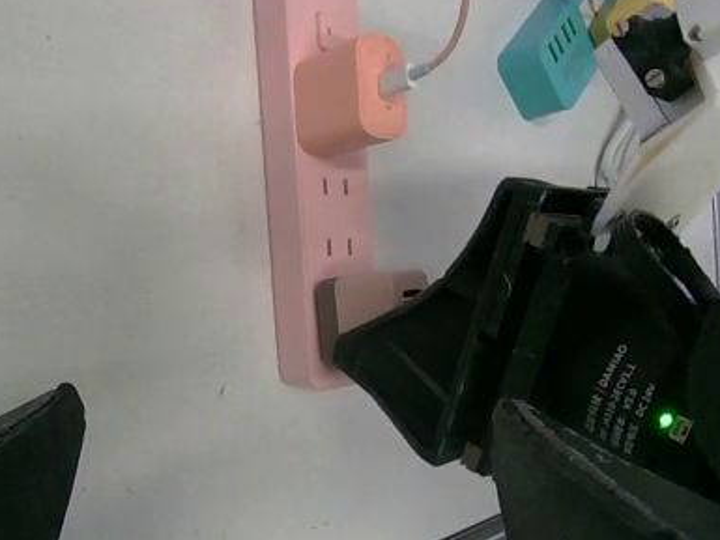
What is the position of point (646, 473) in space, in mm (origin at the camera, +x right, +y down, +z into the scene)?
(40, 29, 104)

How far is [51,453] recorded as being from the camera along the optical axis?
127mm

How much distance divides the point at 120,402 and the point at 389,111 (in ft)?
0.536

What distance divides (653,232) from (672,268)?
0.040ft

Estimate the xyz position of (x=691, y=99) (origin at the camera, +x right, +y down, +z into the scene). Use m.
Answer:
(0.093, -0.047, 0.214)

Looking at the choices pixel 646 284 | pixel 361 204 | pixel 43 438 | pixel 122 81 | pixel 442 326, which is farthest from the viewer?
pixel 361 204

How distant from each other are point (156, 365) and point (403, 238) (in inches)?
6.48

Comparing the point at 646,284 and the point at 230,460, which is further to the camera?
the point at 230,460

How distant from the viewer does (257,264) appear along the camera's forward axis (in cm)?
34.2

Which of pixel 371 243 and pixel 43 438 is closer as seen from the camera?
pixel 43 438

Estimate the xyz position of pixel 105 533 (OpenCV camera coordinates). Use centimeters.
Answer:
(-10.3, 10.6, 28.3)

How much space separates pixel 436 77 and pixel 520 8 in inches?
4.16

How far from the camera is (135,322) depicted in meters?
0.299

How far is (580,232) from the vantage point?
216mm

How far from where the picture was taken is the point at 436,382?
263 millimetres

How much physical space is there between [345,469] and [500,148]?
0.230m

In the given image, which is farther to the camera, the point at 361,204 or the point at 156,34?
the point at 361,204

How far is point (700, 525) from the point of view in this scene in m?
0.084

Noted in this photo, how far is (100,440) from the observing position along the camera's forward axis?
28.4 cm

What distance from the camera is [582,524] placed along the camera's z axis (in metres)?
0.099

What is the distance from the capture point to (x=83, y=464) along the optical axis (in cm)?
27.8

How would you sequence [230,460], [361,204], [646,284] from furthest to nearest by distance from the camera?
1. [361,204]
2. [230,460]
3. [646,284]
